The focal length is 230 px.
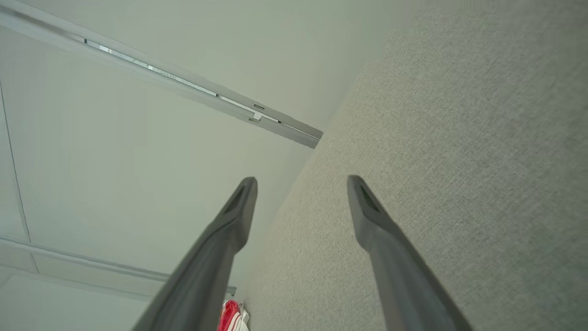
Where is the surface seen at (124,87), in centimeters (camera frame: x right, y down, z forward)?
(-52.6, -24.3, 68.6)

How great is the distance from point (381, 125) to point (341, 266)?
0.570 ft

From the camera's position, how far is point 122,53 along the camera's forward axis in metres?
0.633

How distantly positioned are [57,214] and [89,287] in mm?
414

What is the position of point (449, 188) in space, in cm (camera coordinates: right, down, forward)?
(12.1, 1.8, 17.3)

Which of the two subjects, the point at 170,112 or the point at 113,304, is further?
the point at 113,304

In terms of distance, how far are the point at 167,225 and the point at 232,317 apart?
2.194 feet

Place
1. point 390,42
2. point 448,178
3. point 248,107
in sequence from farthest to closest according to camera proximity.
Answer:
point 248,107 → point 390,42 → point 448,178

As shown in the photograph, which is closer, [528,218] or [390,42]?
[528,218]

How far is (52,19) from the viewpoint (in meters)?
0.566

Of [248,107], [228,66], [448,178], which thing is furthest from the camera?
[248,107]

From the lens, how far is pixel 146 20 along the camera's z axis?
23.83 inches

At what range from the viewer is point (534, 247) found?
0.119 m

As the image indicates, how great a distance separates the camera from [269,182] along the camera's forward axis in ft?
2.984

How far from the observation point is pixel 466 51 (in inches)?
7.88

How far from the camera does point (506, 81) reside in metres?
0.159

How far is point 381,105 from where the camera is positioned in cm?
29.3

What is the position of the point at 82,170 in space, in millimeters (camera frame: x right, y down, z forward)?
(-793, 18, 823)

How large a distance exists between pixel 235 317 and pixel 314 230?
12.26 inches

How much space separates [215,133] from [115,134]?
0.339m

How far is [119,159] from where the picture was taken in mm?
812

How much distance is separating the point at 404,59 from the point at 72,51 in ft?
2.822

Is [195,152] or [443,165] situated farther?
[195,152]
